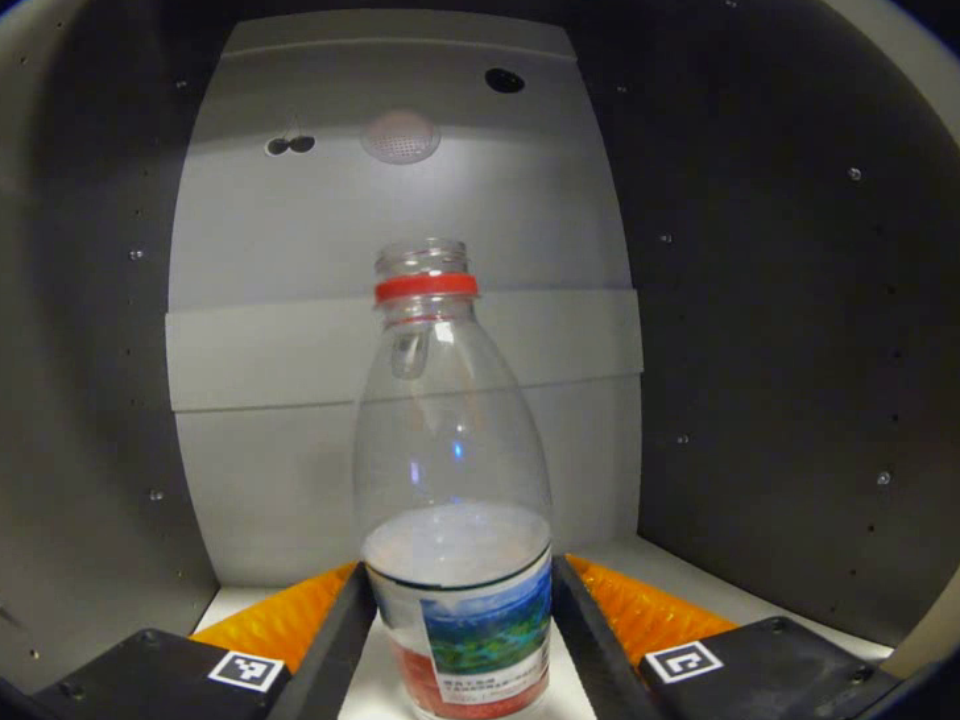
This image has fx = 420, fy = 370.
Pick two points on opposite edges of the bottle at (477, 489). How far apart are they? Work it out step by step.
Real size ~ 5.9 cm
Opposite edges: (354, 489), (549, 489)
Size in pixels = 549 - 354 = 195 px
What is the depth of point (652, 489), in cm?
31.5
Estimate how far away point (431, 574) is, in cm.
10.5
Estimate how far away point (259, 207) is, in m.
0.266
